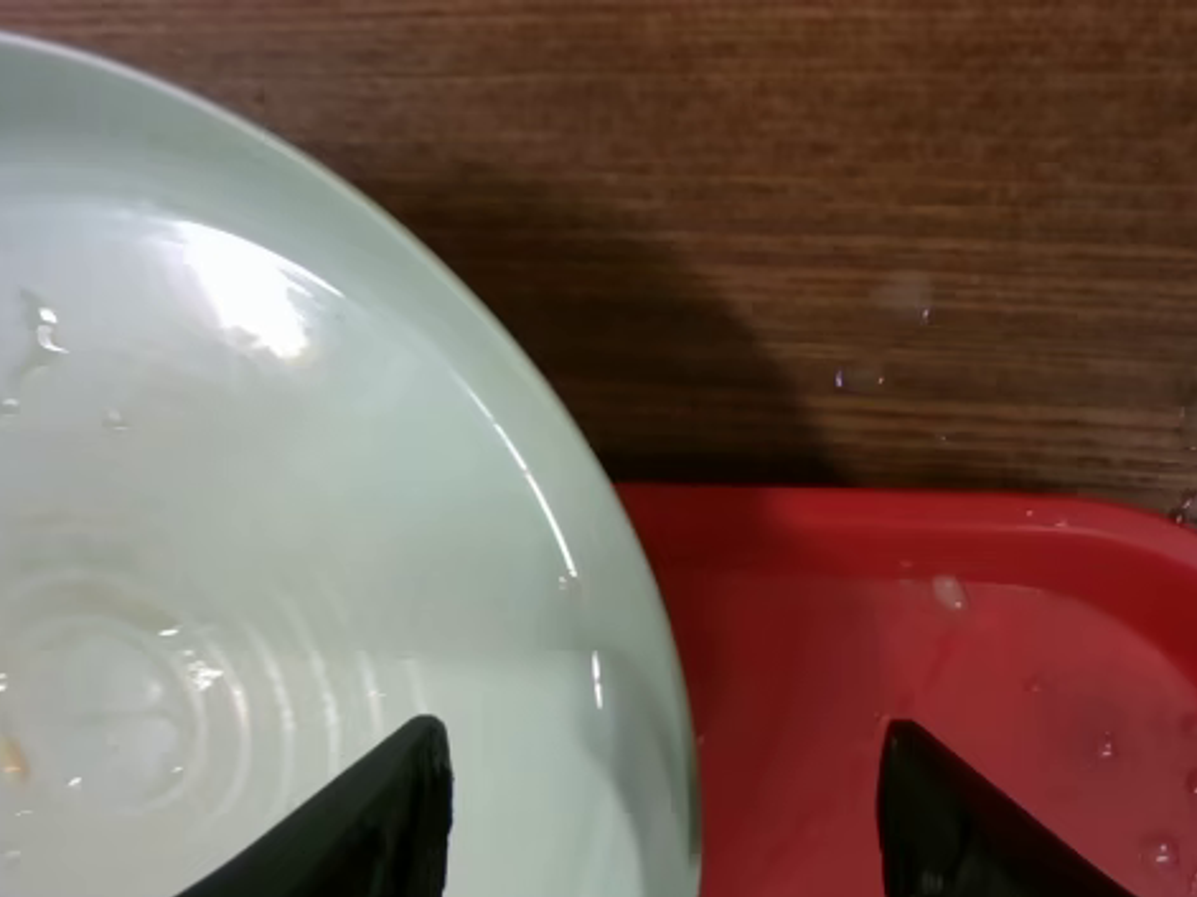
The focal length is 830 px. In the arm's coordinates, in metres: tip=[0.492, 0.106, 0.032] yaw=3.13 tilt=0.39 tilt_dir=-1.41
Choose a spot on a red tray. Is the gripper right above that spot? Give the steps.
Red tray: at (1114, 664)
Where the gripper would land: (670, 712)
Error right in the image ≈ 0.068 m
Error up in the image ≈ 0.001 m
Image right, in the arm's axes = (cos(yaw), sin(yaw)) = (cos(3.13), sin(3.13)) = (-1.000, 0.012)
Image up, in the arm's axes = (-sin(yaw), cos(yaw)) = (-0.012, -1.000)
Move = error right × image right + error up × image up = 0.068 × (-1.000, 0.012) + 0.001 × (-0.012, -1.000) = (-0.068, 0.000) m
Goal = tip + move = (0.492, 0.106) + (-0.068, 0.000) = (0.424, 0.106) m
Length of the move = √((-0.068)² + 0.000²) = 0.068 m
Lined up (within 0.02 m)? 0.068 ≥ 0.02, so no
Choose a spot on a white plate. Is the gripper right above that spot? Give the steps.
White plate: at (245, 534)
Where the gripper would land: (670, 712)
Error right in the image ≈ -0.069 m
Error up in the image ≈ 0.019 m
Image right, in the arm's axes = (cos(yaw), sin(yaw)) = (cos(3.13), sin(3.13)) = (-1.000, 0.012)
Image up, in the arm's axes = (-sin(yaw), cos(yaw)) = (-0.012, -1.000)
Move = error right × image right + error up × image up = -0.069 × (-1.000, 0.012) + 0.019 × (-0.012, -1.000) = (0.069, -0.020) m
Goal = tip + move = (0.492, 0.106) + (0.069, -0.020) = (0.561, 0.086) m
Length of the move = √(0.069² + (-0.020)²) = 0.072 m
Lined up (within 0.02 m)? 0.072 ≥ 0.02, so no
